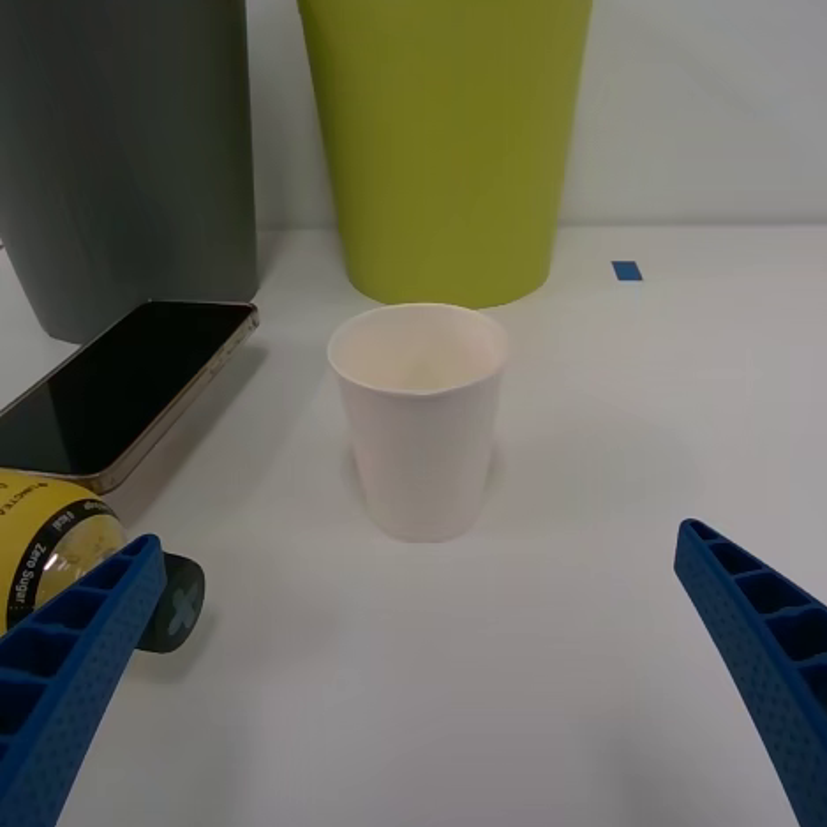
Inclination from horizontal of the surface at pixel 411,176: 86 degrees
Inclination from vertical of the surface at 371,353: 12 degrees
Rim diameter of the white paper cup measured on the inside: 6.7 cm
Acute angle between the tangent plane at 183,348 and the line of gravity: 89 degrees
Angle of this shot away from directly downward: 55 degrees
